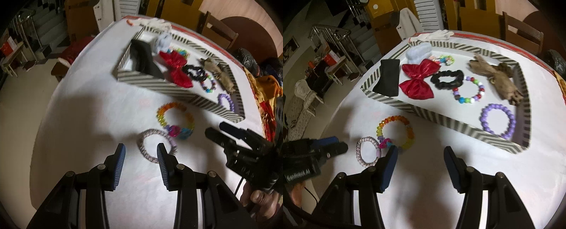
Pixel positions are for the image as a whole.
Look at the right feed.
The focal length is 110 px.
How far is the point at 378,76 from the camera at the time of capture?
0.798 ft

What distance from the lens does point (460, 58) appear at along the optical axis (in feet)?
0.78

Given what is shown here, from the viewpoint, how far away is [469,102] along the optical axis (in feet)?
0.56

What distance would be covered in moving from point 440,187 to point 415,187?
0.03 m

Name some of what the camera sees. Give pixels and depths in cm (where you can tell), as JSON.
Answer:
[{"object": "striped tray", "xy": [442, 121], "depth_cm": 14.9}, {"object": "rainbow bracelet", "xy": [396, 132]}, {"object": "counter", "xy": [533, 176]}]

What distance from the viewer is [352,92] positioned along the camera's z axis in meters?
0.28

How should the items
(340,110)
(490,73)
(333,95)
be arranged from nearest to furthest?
(490,73) → (340,110) → (333,95)

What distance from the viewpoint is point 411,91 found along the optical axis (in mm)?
195

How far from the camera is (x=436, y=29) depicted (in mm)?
746

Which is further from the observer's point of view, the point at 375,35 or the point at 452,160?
the point at 375,35

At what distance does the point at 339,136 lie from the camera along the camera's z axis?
209 mm

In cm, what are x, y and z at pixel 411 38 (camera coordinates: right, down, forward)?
(-3.3, -35.6, 36.8)

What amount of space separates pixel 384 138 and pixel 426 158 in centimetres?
7.9

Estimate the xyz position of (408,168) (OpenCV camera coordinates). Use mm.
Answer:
(-16, 70, 147)

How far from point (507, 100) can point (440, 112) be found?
0.14m

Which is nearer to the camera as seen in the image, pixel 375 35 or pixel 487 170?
pixel 487 170

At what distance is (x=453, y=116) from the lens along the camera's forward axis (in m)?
0.17

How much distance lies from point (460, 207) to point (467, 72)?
256 mm
